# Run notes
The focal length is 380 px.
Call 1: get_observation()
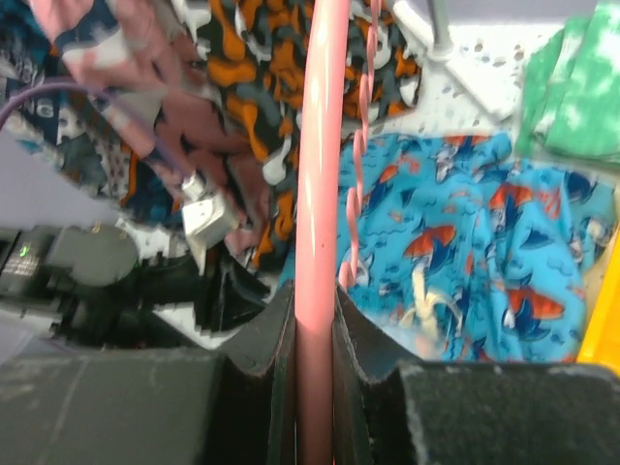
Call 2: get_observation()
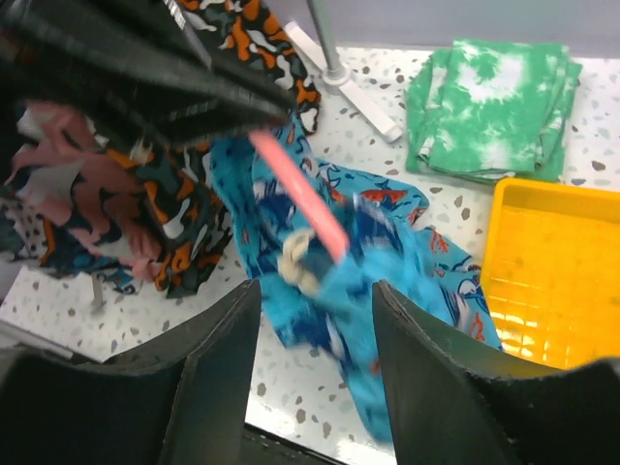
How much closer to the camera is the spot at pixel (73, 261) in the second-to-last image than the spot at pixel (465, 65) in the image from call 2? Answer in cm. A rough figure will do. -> 31 centimeters.
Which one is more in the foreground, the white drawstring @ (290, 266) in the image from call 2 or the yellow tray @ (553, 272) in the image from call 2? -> The white drawstring.
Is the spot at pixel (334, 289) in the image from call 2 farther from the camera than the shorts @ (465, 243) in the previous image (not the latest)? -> Nope.
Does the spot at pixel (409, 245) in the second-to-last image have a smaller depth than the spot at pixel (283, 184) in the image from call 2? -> Nope.
